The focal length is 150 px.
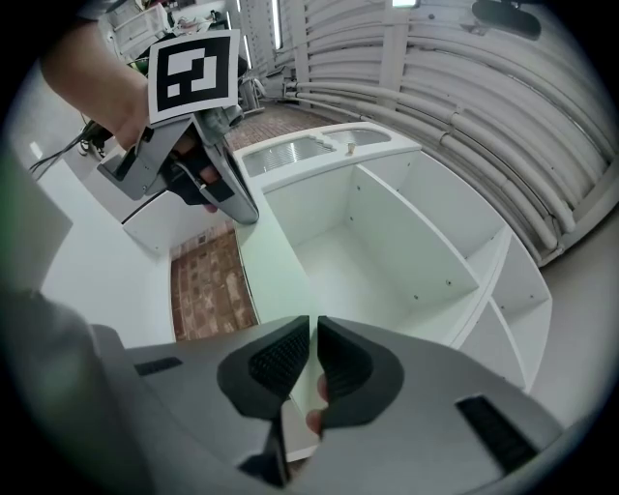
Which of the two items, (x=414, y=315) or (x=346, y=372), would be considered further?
(x=414, y=315)

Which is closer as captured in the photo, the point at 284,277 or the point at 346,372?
the point at 346,372

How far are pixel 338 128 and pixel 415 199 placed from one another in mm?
422

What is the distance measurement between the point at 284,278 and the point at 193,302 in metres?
0.609

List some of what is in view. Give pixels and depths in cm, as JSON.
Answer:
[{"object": "board", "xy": [263, 271], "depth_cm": 14.4}]

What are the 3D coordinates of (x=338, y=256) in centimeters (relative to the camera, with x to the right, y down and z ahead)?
(8.5, 3.3, 47.9)

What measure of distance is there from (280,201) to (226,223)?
1.642ft

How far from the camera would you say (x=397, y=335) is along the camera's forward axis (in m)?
0.067

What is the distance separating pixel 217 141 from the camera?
98 millimetres

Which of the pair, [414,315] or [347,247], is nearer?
[414,315]

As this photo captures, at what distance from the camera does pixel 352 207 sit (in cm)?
44.8

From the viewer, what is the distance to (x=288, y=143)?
16.63 inches

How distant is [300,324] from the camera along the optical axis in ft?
0.301

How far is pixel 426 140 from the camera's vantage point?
2.675 ft

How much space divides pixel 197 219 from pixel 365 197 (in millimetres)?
641

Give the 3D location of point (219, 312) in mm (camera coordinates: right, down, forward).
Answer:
(-349, 245, 463)

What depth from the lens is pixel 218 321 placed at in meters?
0.447

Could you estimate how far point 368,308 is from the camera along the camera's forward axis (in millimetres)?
389
